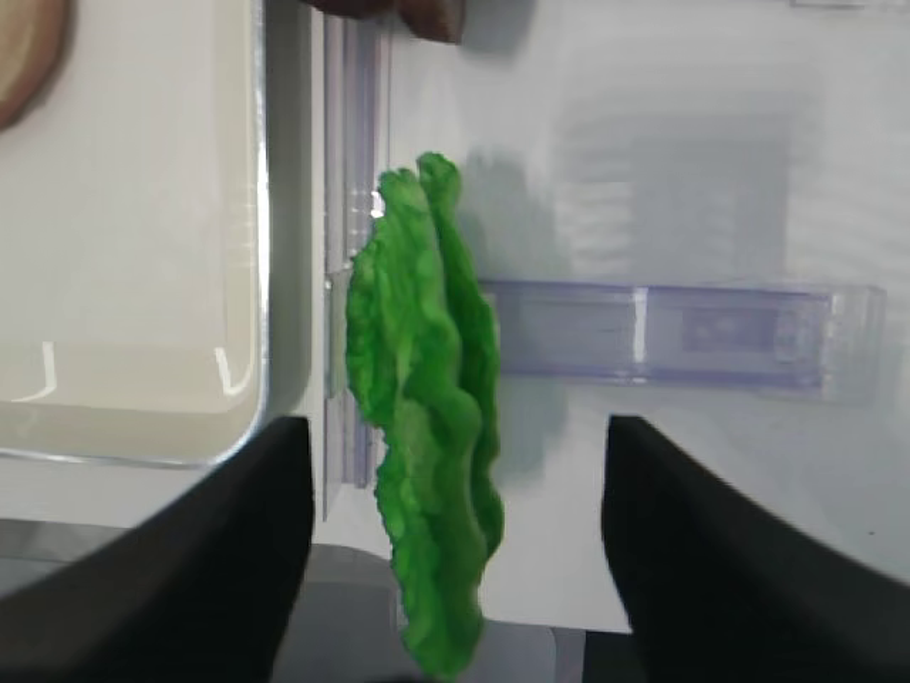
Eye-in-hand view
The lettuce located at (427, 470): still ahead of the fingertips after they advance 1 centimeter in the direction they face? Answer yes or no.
Yes

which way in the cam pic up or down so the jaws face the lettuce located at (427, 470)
Down

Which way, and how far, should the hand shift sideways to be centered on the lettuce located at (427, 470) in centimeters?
0.6 centimeters to the left

